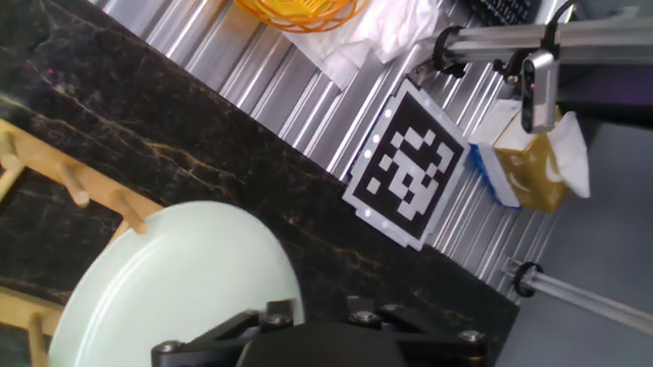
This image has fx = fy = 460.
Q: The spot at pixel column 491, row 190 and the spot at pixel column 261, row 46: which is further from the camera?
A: The spot at pixel column 491, row 190.
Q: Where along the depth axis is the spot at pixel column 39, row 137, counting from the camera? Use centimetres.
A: 36.1 centimetres.
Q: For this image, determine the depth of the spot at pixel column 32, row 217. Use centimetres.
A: 36.9 centimetres.
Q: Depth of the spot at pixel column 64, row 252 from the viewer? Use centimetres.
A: 38.9 centimetres.
